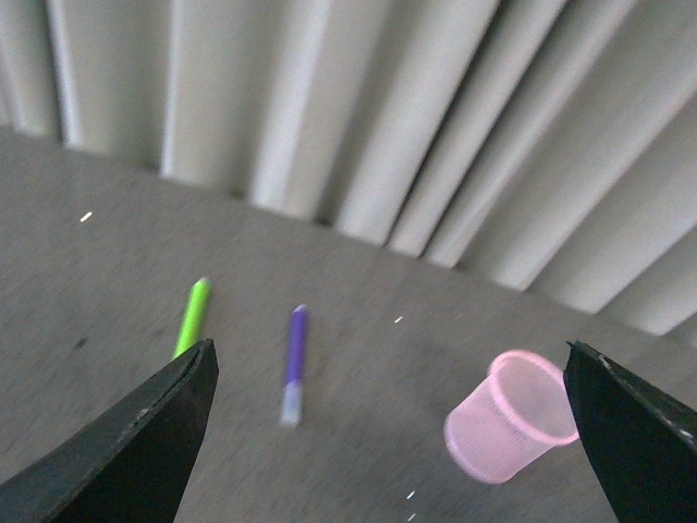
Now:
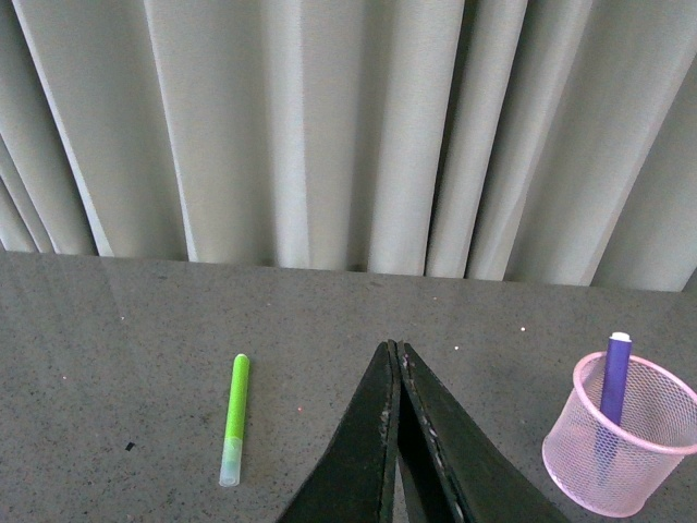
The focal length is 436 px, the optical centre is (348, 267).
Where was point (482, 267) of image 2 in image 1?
[439, 251]
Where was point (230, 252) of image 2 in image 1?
[206, 175]
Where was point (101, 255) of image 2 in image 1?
[71, 143]
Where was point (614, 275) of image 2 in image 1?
[548, 286]
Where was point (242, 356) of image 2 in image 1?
[202, 282]
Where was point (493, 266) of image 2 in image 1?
[450, 251]
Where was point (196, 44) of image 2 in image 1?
out of view
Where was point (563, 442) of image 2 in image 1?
[465, 417]
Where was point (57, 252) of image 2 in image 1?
[20, 127]
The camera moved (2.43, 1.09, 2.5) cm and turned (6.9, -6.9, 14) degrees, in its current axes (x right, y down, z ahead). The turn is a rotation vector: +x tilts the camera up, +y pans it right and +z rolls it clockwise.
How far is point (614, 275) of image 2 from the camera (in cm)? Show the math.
Match in image 1: (548, 286)
Lens distortion: small
Corrected for the turn = (548, 286) rotated by (-6.9, 6.9, -14) degrees = (622, 282)
Parallax in x = 622 - 614 = 8 px, too small to triangulate
Estimated depth ≈ 63.5 cm
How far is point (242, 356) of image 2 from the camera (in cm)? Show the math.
Match in image 1: (202, 282)
Lens distortion: small
Corrected for the turn = (202, 282) rotated by (-6.9, 6.9, -14) degrees = (270, 362)
Parallax in x = 270 - 242 = 28 px
Pixels from centre = 270 - 348 = -78 px
Depth = (focal length · move right - pixels from centre · move ahead) / parallax = (436 · 2.43 - (-78) · 2.5) / 28 = (1059.48 - (-195)) / 28 = 1254.48 / 28 = 44.8 cm
